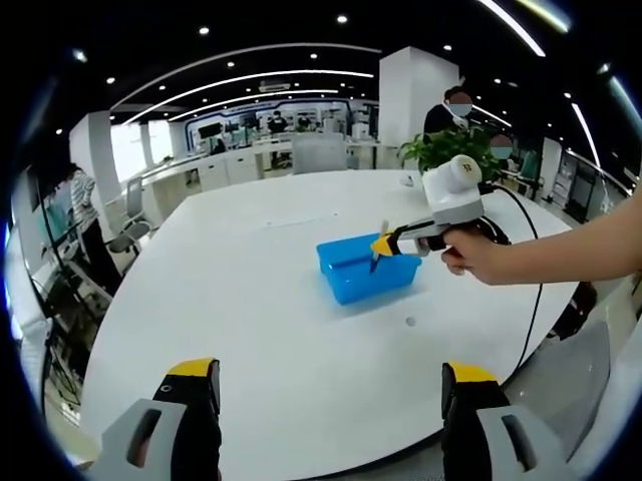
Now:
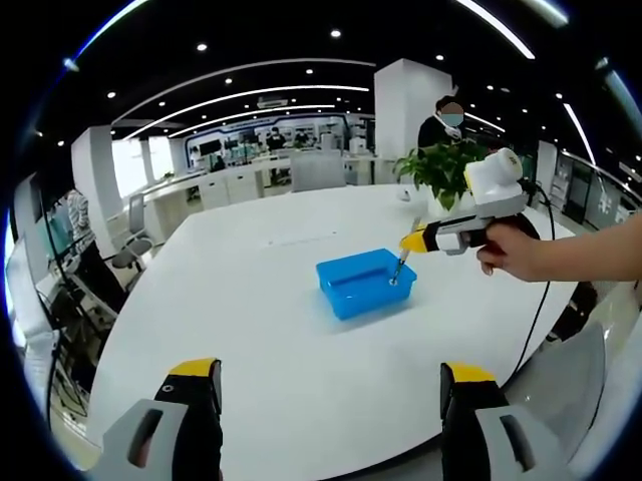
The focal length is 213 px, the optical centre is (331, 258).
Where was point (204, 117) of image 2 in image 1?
[204, 101]
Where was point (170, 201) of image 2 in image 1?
[168, 184]
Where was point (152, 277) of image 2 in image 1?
[148, 260]
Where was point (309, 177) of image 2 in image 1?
[310, 161]
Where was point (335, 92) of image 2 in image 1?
[339, 78]
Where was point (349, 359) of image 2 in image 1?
[349, 346]
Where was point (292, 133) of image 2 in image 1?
[294, 117]
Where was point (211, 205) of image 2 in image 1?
[210, 187]
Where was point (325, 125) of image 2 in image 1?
[328, 110]
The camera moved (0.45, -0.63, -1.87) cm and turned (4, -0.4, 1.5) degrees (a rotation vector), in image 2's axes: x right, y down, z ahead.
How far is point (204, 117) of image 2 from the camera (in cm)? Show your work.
In image 1: (204, 101)
Lens distortion: too large to triangulate
Depth by eye ≈ 344.3 cm
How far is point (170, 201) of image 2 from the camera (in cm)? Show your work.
In image 1: (168, 184)
Lens distortion: too large to triangulate
Depth by eye ≈ 226.6 cm
